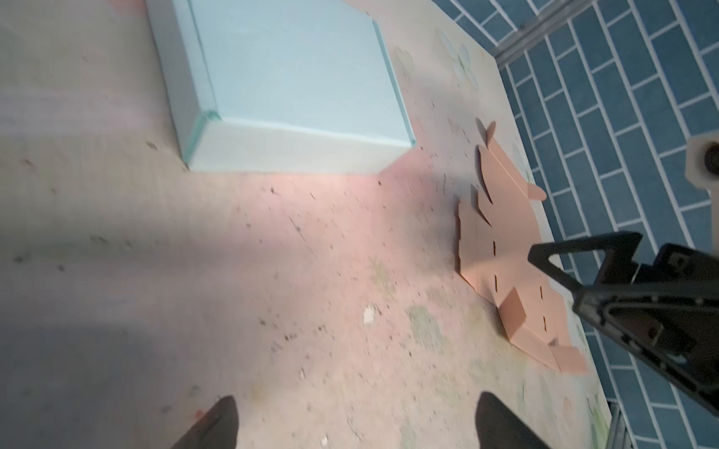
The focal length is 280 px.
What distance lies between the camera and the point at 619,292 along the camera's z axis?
15.4 centimetres

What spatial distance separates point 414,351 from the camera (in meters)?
0.218

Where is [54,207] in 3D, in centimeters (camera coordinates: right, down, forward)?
(-11.8, -0.6, 10.9)

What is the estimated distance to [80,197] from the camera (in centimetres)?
11.6

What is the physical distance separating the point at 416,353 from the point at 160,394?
16.8 cm

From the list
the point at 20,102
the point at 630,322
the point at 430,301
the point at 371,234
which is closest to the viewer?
the point at 20,102

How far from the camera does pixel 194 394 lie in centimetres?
11.9

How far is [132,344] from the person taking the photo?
4.38 inches

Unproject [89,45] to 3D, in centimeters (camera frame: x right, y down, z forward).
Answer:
(-12.5, -7.8, 13.6)

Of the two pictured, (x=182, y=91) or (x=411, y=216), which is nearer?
(x=182, y=91)

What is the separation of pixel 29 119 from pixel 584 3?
2.732 feet

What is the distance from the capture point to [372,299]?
0.673 feet

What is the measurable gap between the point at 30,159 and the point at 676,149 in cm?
78.8

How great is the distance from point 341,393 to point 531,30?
784mm

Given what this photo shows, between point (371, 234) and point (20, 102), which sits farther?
point (371, 234)

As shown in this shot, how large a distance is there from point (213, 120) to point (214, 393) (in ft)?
0.368

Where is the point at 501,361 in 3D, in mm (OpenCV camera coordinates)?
(153, 139, 303)

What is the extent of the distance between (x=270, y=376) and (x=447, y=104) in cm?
38.2

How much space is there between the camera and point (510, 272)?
15.04 inches

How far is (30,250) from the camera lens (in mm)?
102

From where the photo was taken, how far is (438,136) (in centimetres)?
35.4

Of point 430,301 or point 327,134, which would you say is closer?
point 327,134

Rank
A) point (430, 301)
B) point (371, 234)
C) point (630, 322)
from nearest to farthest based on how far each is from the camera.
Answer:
point (630, 322) → point (371, 234) → point (430, 301)
